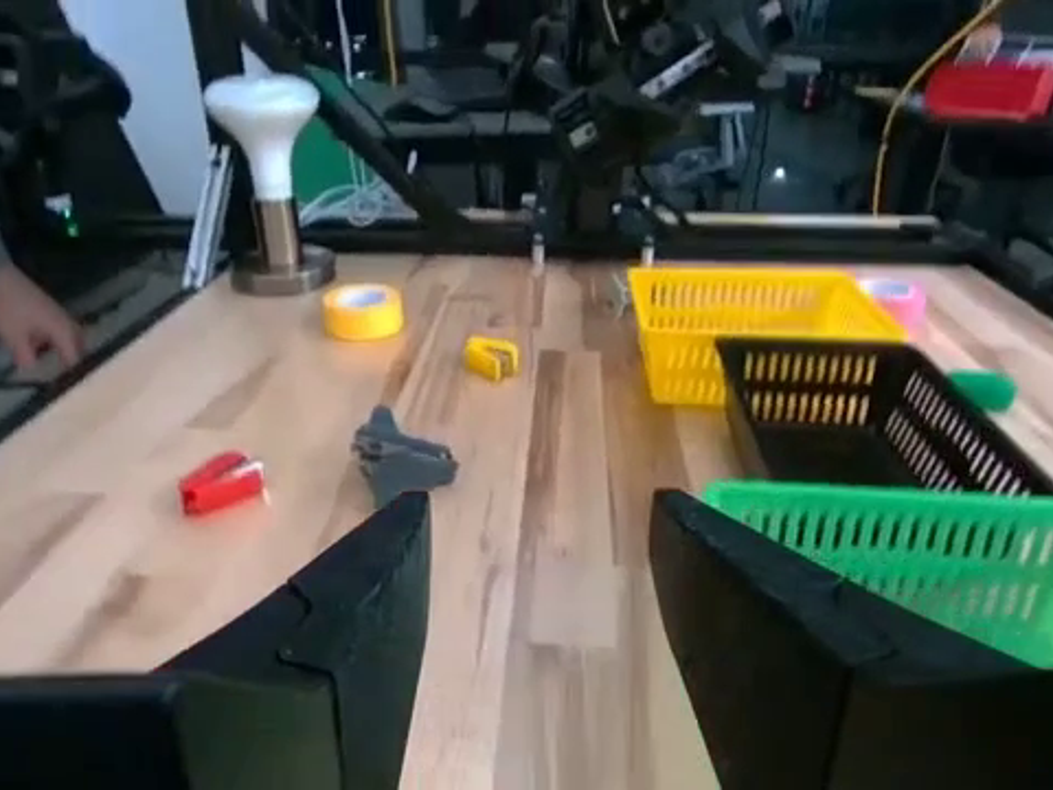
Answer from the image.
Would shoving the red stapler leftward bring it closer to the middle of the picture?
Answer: no
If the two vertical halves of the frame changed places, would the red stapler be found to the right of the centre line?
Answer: yes
